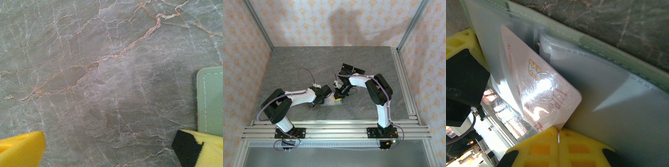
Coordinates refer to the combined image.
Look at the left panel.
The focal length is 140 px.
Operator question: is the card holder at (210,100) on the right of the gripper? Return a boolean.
True
